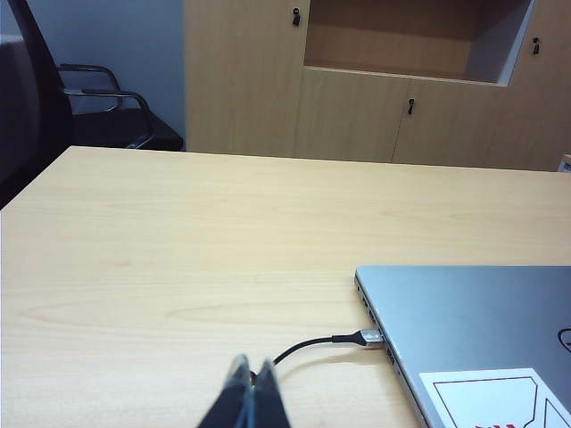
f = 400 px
sideways and vertical correction to aim the gripper at the red-and-white sticker? Answer in m. No need to be exact. right: 0.13 / down: 0.16
camera to the silver laptop distance pls
Answer in m. No need to be exact. Leave out the unit. 0.33
How deep is the red-and-white sticker relative to the fingertips, in the gripper's pointing direction? Answer in m. No need to be exact. Leave out the unit. 0.11
How far to the side of the end effector does the silver laptop lie? Answer in m. No need to be exact. right: 0.15
